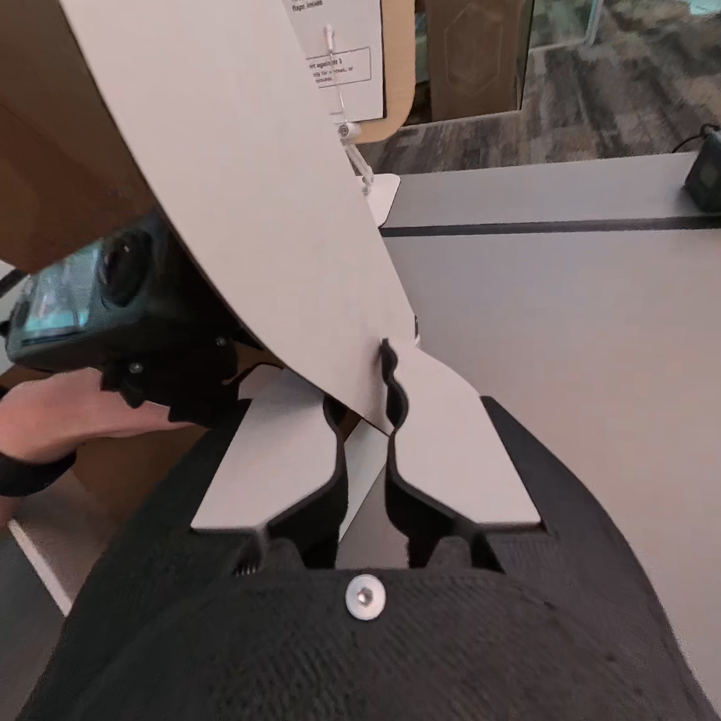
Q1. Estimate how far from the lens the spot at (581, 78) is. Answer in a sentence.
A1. Its depth is about 237.6cm.

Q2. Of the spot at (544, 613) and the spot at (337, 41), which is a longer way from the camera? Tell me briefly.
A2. The spot at (337, 41), I'd say.

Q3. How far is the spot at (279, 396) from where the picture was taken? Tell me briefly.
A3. Approximately 9.7cm.

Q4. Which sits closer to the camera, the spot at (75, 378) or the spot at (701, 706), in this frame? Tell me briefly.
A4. The spot at (701, 706).

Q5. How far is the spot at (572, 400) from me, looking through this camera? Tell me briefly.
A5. About 28.6cm.

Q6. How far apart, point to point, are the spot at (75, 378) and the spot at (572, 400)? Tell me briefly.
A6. About 35.6cm apart.

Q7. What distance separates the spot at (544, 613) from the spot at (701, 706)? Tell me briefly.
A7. Roughly 1.9cm in a straight line.

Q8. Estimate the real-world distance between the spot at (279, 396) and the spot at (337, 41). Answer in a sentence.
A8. They're about 43.4cm apart.

